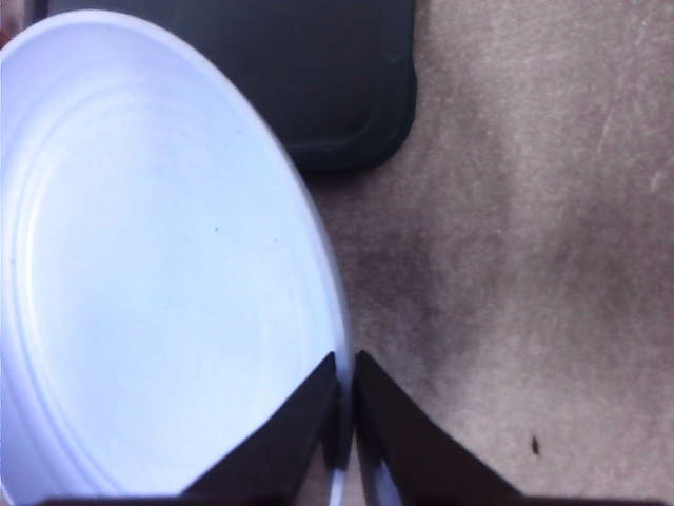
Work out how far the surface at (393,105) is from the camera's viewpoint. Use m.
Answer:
It's 0.173 m away.
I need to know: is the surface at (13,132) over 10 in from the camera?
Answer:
nope
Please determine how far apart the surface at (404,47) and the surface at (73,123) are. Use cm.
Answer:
Somewhere around 11.9 cm.
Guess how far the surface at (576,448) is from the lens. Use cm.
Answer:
It's 14.5 cm away.
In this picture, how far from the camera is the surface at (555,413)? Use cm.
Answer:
14.8 cm, roughly.
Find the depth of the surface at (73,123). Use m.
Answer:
It's roughly 0.165 m from the lens.
